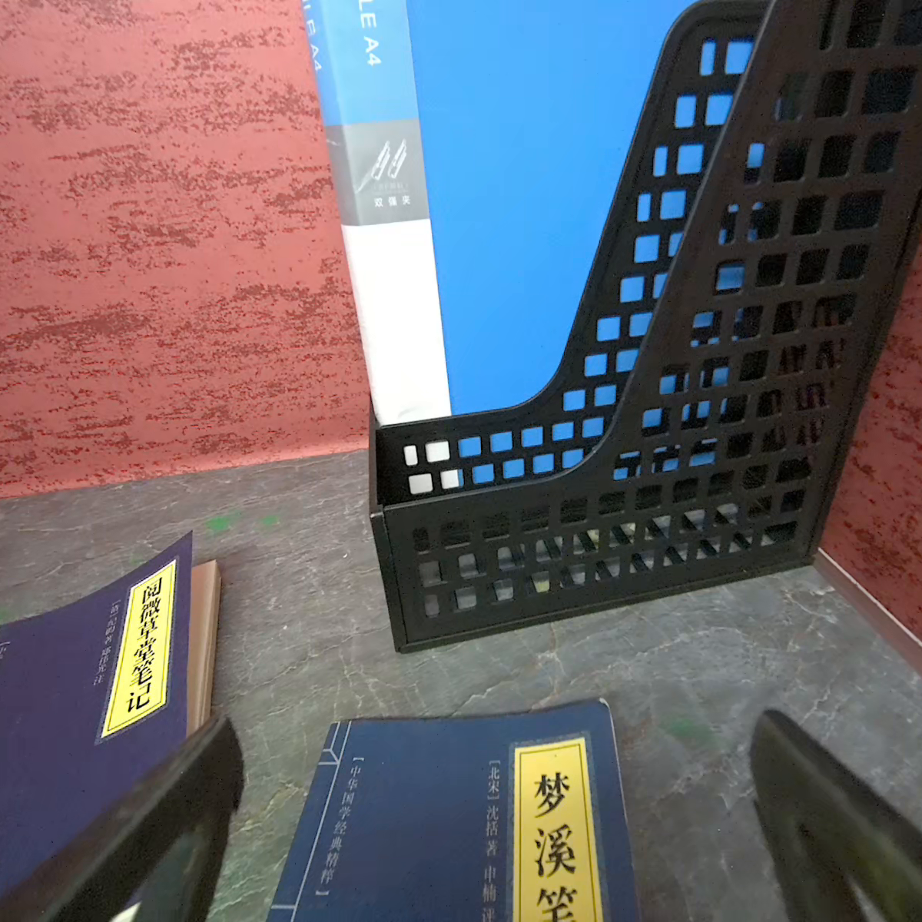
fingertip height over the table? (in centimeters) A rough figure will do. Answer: I'd estimate 14 centimeters.
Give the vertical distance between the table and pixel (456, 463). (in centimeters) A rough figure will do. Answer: Its height is 6 centimeters.
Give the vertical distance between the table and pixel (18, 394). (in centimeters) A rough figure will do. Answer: It's 8 centimeters up.
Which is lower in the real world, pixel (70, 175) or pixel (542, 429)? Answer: Pixel (542, 429) is lower.
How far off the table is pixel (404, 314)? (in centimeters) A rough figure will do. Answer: Its height is 15 centimeters.
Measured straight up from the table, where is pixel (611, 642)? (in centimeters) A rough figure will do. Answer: Its height is 0 centimeters.
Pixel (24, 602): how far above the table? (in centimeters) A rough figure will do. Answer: It's 0 centimeters up.
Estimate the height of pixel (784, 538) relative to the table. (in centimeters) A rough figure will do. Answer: Its height is 2 centimeters.
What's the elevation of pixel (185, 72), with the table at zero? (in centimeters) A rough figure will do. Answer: Its height is 28 centimeters.
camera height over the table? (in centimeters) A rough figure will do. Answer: It's 23 centimeters up.
